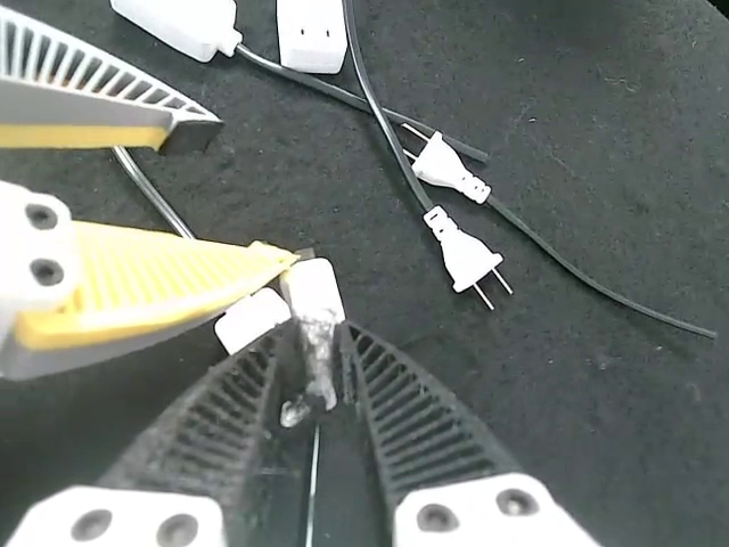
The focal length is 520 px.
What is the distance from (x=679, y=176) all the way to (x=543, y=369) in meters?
0.140

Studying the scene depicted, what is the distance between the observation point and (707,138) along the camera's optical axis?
29.4 cm

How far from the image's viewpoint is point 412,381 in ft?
0.349

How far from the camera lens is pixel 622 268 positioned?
10.16 inches

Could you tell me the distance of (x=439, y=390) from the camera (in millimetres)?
102

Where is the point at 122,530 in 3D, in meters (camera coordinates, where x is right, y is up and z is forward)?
(-0.031, -0.035, 0.069)

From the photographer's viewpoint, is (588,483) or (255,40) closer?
(588,483)

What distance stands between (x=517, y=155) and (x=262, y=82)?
0.131 metres

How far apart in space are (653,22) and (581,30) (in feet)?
0.175

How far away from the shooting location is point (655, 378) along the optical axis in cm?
24.5

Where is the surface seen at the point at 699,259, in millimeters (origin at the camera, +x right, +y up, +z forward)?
(177, 3, 270)

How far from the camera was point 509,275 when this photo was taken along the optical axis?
0.801 ft

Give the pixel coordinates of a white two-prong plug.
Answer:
(313, 294)

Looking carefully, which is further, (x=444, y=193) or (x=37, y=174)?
(x=444, y=193)

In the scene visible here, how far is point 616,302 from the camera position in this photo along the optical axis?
0.252 metres

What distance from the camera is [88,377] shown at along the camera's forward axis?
195 mm

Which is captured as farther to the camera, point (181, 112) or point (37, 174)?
point (37, 174)

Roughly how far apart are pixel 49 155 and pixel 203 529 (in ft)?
0.643
